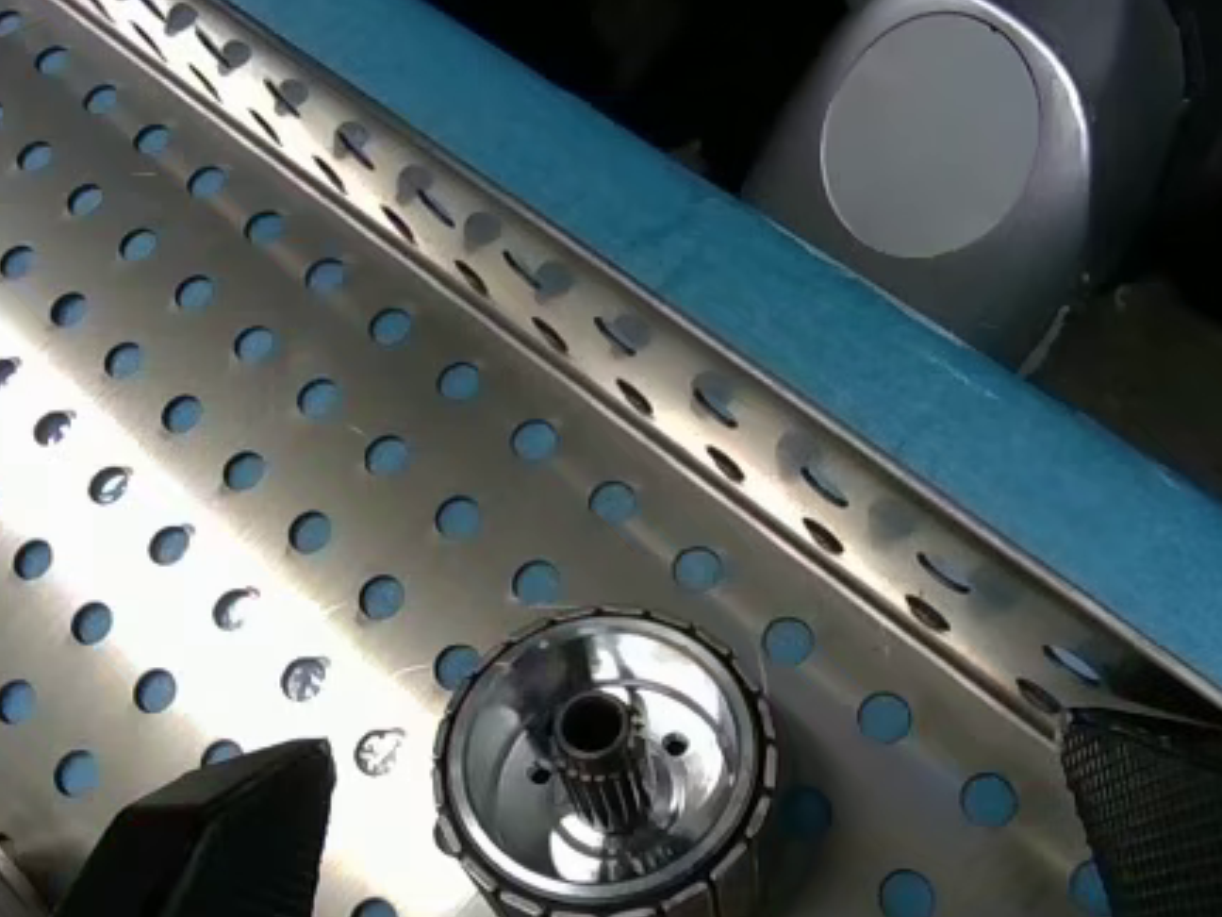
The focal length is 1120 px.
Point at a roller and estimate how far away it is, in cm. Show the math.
Location: (606, 785)
Edges: (437, 793), (776, 793)
Size in the image = 776 - 437 = 339 px
Actual size ~ 3.7 cm
Depth = focal length * actual size / size in the image = 1120 * 3.7 / 339 = 12.2 cm
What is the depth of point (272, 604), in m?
0.171
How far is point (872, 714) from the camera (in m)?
0.147
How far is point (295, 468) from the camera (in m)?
0.179
